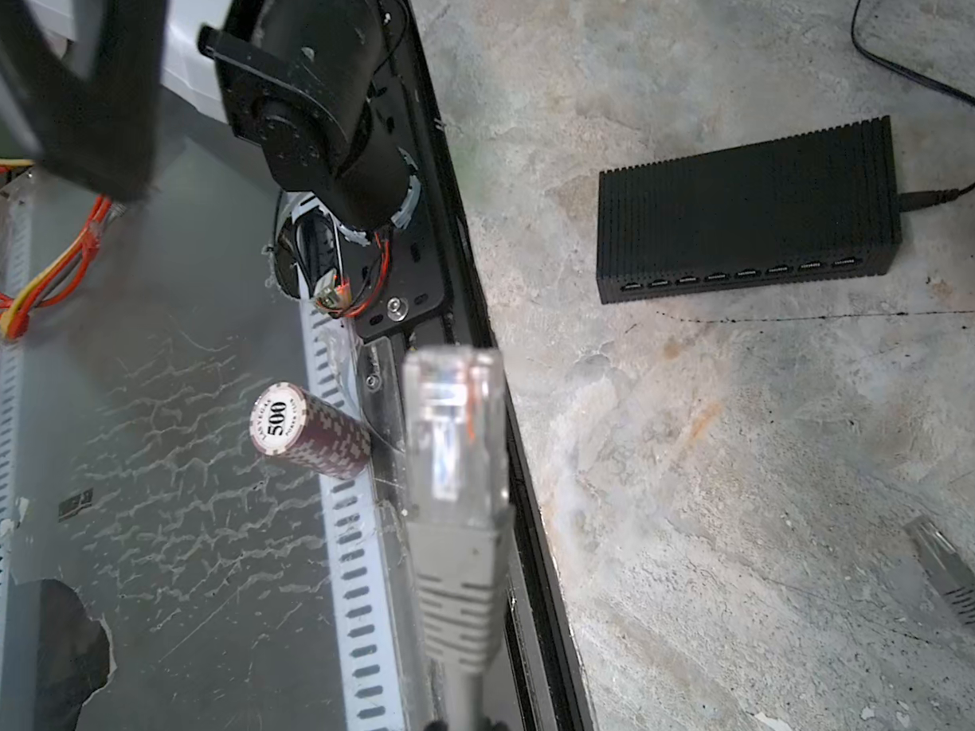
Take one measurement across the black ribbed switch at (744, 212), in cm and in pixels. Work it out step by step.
Actual size ≈ 7.0 cm
Endpoints: (737, 147), (752, 285)
Size in pixels = √((752 - 737)² + (285 - 147)²) = 139 px
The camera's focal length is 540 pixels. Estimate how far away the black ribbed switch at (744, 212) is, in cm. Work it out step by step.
Distance from the camera = focal length · actual size / size in pixels = 540 · 7.0 / 139 = 27.2 cm
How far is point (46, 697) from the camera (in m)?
0.42
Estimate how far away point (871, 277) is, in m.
0.27
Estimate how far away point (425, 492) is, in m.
0.07
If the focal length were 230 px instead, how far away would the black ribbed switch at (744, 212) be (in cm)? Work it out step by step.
Distance from the camera = focal length · actual size / size in pixels = 230 · 7.0 / 139 = 11.6 cm
